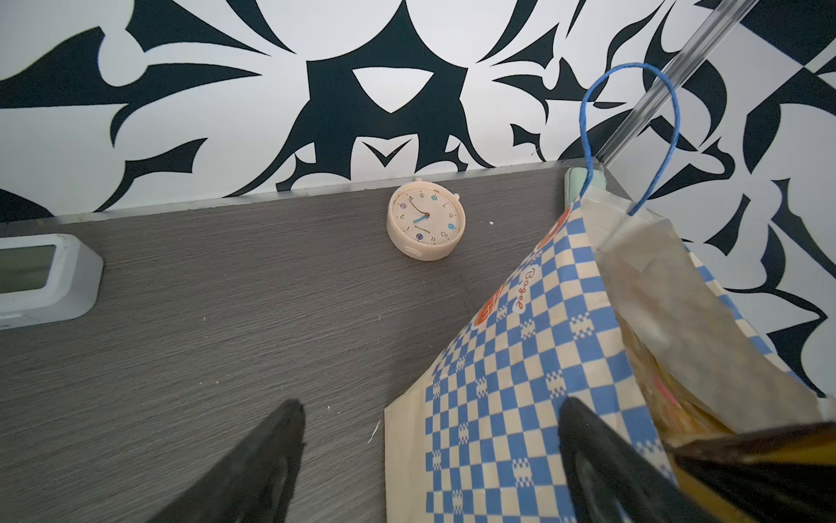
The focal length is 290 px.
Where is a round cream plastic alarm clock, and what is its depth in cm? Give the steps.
Location: (425, 215)
Edges: (388, 208), (462, 233)
Apparent size = sqrt((462 - 388)^2 + (233 - 208)^2) = 78 px
Actual size ≈ 12.2 cm
Distance = focal length * actual size / apparent size = 290 * 12.2 / 78 = 45.4 cm
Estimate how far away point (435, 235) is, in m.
0.450
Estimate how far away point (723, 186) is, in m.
0.580
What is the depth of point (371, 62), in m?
0.384
